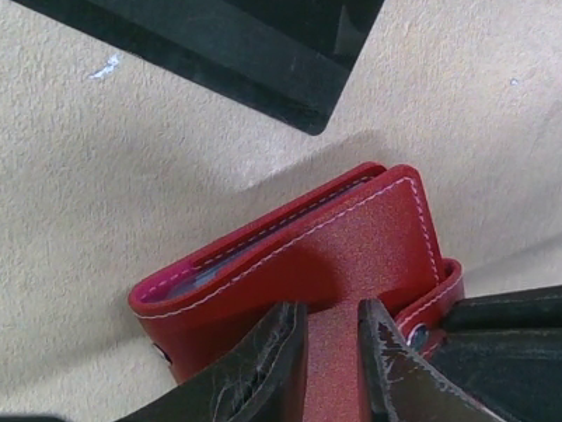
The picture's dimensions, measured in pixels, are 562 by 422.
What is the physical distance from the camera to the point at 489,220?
193 mm

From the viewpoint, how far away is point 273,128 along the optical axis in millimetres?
149

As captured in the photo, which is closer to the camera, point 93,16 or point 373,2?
point 93,16

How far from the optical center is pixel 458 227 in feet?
0.618

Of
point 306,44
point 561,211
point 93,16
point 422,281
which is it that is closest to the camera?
point 93,16

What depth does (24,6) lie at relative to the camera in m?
0.120

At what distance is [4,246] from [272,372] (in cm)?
6.9

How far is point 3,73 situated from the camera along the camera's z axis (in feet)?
0.401

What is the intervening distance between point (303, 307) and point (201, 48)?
0.062 m

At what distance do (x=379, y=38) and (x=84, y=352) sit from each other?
0.346 ft

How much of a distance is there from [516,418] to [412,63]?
3.85 inches

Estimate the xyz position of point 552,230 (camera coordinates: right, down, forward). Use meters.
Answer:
(0.099, 0.007, 0.209)

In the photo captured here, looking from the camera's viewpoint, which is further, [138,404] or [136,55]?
[138,404]

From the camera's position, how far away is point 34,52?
12.3cm

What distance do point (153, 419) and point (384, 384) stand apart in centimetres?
3.3

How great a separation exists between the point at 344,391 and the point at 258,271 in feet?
0.154

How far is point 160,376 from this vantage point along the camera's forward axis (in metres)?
0.160

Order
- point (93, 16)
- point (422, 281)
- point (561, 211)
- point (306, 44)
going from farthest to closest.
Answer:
point (561, 211)
point (422, 281)
point (306, 44)
point (93, 16)

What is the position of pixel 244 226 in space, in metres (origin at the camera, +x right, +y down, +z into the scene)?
(-0.009, 0.004, 0.155)

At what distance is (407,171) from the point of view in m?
0.154

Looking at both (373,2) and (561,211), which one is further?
(561,211)

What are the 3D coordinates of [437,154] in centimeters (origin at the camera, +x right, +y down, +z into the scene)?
(4.7, -1.7, 17.4)

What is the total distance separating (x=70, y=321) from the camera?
0.145 meters
